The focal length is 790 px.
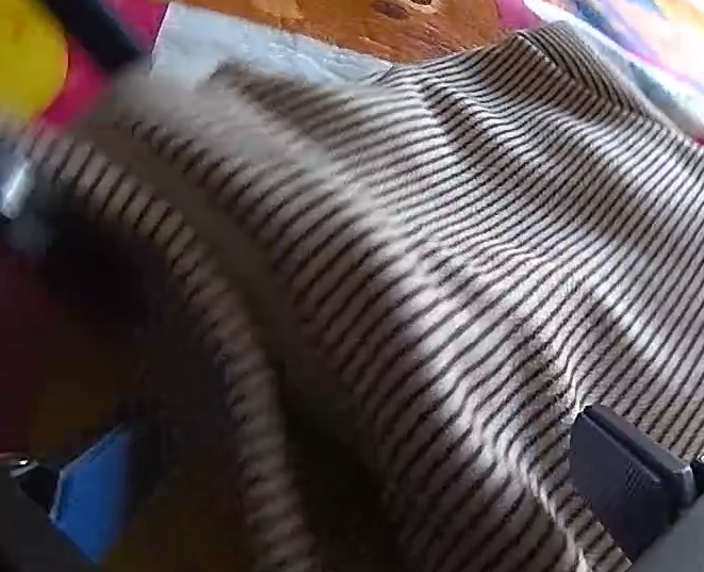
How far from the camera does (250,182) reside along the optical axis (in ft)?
0.513

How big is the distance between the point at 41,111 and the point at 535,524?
220 mm

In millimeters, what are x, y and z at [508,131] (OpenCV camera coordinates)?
(55, -54, 274)

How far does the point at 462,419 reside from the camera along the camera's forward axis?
146mm

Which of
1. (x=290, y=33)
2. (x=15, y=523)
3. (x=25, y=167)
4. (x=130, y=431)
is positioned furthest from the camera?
(x=290, y=33)

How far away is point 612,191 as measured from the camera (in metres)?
0.263

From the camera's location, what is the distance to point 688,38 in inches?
29.08

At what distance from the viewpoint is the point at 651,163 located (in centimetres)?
28.3

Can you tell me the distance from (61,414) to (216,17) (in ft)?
0.801

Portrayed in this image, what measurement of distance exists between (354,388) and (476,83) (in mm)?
197

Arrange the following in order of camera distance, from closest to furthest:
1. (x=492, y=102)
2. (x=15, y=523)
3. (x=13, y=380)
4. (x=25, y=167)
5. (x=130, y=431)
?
(x=15, y=523), (x=130, y=431), (x=25, y=167), (x=13, y=380), (x=492, y=102)

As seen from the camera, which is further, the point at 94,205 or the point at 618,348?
the point at 618,348

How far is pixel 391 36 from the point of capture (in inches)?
16.21

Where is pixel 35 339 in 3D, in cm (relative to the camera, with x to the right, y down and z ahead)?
(-8.2, 1.5, 19.6)

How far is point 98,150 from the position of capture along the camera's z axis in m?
0.158

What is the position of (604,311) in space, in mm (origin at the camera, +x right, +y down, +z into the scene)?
(70, 8, 214)

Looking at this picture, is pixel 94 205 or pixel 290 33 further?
pixel 290 33

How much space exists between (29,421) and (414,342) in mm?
99

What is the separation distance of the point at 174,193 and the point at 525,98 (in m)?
0.196

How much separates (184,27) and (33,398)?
220mm

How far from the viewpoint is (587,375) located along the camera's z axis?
19.5cm

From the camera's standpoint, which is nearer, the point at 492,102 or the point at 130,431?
the point at 130,431

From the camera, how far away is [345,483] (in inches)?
6.00
